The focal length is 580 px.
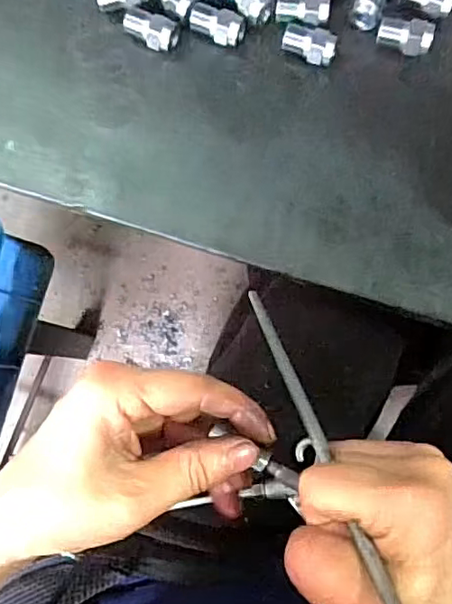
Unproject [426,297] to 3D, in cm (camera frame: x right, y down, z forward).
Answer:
(10.9, -0.2, 31.8)

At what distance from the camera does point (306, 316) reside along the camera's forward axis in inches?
15.45

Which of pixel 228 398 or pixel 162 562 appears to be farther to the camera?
pixel 162 562

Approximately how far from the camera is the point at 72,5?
13.93 inches

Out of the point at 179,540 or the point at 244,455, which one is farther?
the point at 179,540

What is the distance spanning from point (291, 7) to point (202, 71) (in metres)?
0.058

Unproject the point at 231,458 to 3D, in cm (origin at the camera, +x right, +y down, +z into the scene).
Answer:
(0.2, 6.5, 23.5)

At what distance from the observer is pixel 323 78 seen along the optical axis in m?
0.341

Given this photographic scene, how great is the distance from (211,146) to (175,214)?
0.044 metres

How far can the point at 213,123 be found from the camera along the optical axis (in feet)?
1.132

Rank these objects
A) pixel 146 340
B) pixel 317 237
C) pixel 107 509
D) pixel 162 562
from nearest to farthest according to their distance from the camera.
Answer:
1. pixel 107 509
2. pixel 317 237
3. pixel 162 562
4. pixel 146 340

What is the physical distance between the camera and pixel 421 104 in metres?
0.335

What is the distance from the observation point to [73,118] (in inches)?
13.76

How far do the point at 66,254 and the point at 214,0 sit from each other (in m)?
0.667

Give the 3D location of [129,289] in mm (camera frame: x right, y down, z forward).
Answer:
(-155, -18, 932)

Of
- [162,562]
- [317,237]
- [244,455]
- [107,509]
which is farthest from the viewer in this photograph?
[162,562]

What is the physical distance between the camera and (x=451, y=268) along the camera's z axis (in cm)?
32.1

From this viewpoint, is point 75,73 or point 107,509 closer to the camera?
point 107,509

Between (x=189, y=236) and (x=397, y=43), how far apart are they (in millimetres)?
152

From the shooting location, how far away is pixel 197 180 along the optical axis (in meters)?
0.343

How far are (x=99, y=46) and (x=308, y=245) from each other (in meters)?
0.166

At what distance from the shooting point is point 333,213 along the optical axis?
0.329 metres
